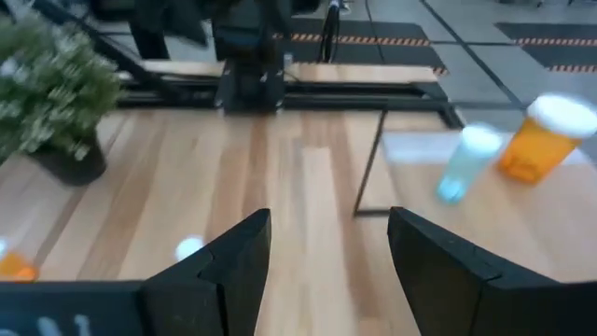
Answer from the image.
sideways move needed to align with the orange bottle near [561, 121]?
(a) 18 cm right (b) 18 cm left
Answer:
(a)
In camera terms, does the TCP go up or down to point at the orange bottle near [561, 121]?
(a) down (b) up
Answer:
(b)
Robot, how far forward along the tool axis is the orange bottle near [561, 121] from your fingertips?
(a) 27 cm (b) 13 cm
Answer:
(b)
